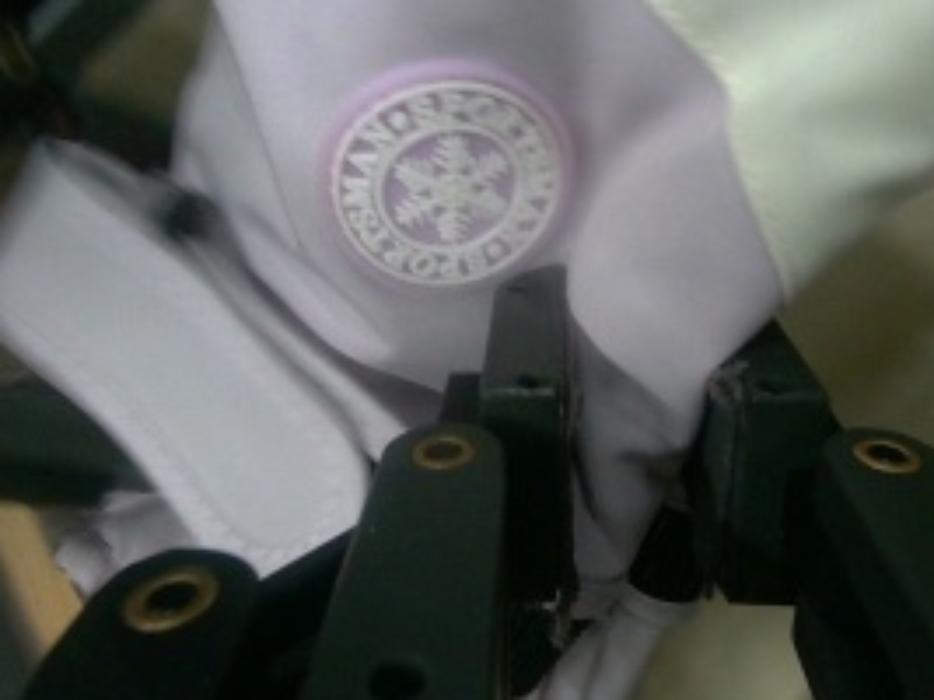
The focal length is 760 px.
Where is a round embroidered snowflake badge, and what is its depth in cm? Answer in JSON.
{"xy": [449, 159], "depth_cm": 8.4}
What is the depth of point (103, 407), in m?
0.091
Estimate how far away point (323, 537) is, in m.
0.085
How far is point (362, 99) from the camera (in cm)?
8.2
